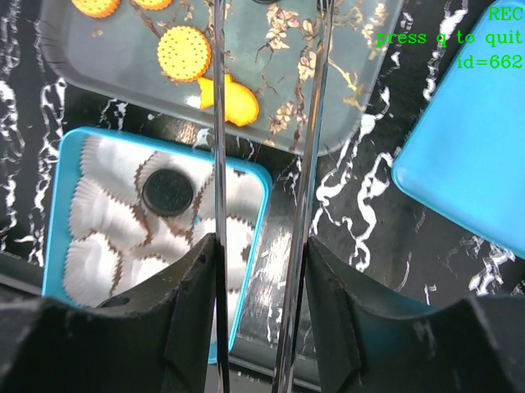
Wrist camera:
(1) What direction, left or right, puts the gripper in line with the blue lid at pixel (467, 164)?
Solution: right
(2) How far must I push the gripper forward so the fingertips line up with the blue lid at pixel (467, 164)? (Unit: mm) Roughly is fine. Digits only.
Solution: 134
